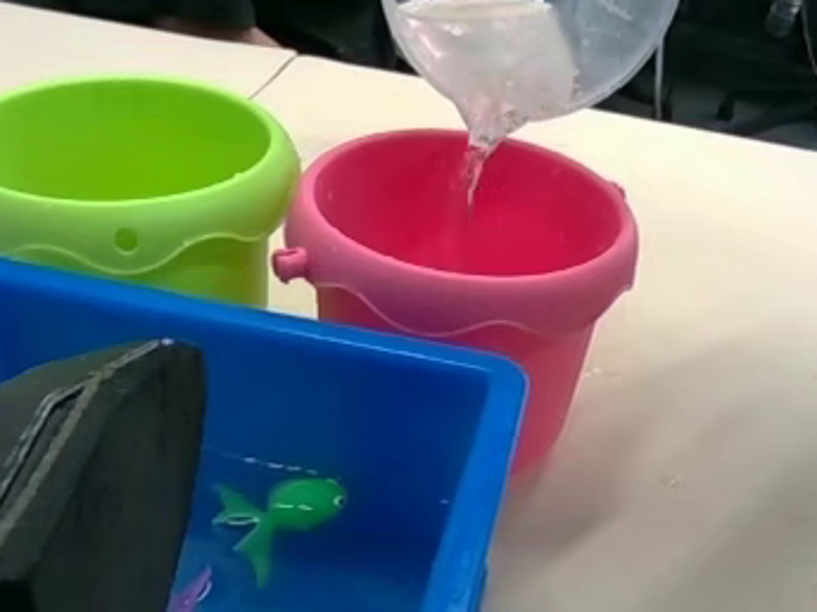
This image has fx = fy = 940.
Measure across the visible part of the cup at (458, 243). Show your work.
Real size: about 11.4 cm
Edges: (337, 147), (588, 346)
Apparent size = sqrt((588 - 337)^2 + (346 - 147)^2) = 320 px
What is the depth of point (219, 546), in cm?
29.3
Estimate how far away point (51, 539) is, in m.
0.060
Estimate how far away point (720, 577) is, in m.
0.329
